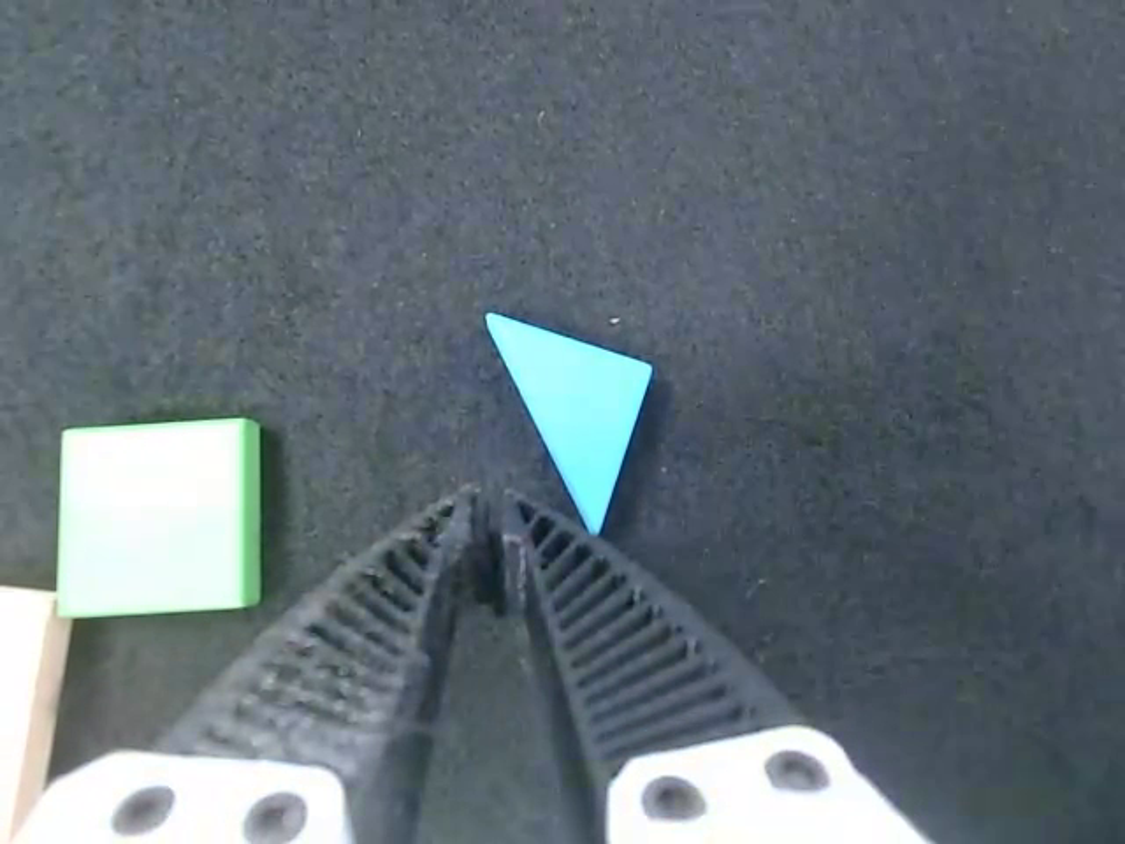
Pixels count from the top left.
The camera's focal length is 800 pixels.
60 millimetres wide hole, the green square pass or not
Return a boolean. -> true
How far is the green square from me, looking through this camera (mm)? -> 151 millimetres
How much is the distance from the blue triangle at (570, 414) to the green square at (157, 517) (mm)? -> 80 millimetres
